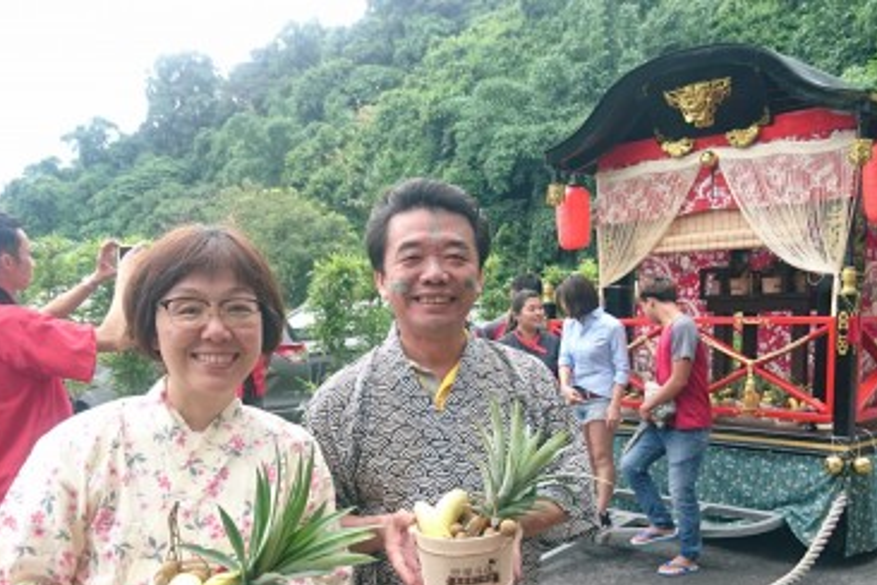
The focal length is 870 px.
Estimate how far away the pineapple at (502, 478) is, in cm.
175.0
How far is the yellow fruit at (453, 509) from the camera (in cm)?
165.0
